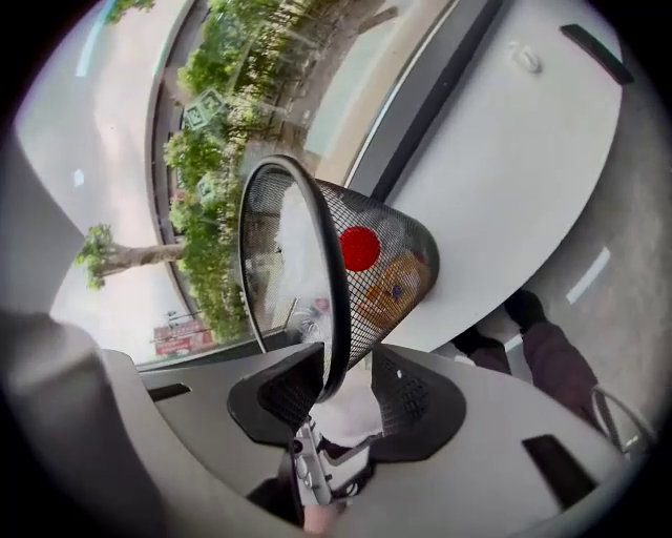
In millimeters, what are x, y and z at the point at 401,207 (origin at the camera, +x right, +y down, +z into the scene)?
(101, -96, 238)

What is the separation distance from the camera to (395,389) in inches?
2.89

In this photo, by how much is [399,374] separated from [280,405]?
6.0 centimetres

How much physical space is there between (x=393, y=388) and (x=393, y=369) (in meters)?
0.014

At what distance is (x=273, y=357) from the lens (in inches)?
2.90

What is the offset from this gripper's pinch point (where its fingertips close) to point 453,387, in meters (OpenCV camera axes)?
(0.053, -0.005, -0.060)

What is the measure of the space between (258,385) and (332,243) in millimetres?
78

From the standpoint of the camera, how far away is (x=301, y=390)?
0.247ft

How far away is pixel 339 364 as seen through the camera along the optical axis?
0.090 meters

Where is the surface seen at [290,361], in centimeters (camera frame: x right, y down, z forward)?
(-2.5, 4.8, 7.2)

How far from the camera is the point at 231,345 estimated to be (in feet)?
1.659

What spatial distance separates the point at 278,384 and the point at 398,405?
67 millimetres

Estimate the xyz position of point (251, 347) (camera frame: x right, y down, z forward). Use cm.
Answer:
(-34.2, 31.5, 53.6)

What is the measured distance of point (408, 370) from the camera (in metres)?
0.064

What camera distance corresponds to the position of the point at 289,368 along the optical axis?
0.066 meters

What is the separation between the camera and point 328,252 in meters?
0.091

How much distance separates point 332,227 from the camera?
94 mm

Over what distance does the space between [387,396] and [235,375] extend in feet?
0.285
